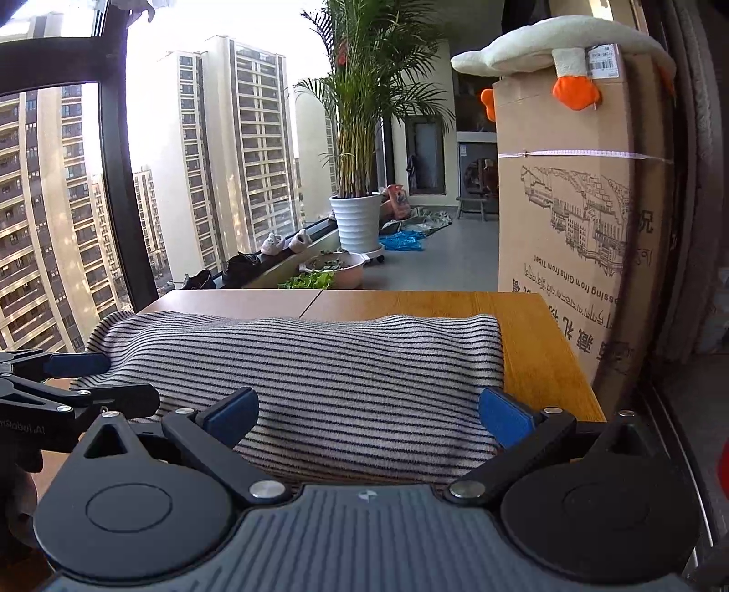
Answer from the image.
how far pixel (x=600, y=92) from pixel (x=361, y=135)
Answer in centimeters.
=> The distance is about 167.9 cm.
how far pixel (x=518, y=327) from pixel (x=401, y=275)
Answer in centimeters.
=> The distance is about 164.5 cm.
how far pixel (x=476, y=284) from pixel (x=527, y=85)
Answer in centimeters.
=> The distance is about 124.2 cm.
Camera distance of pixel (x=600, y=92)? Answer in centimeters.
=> It's 38.1 cm away.
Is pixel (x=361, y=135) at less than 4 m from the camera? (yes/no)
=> Yes
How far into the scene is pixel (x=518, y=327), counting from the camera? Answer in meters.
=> Somewhere near 0.304 m.
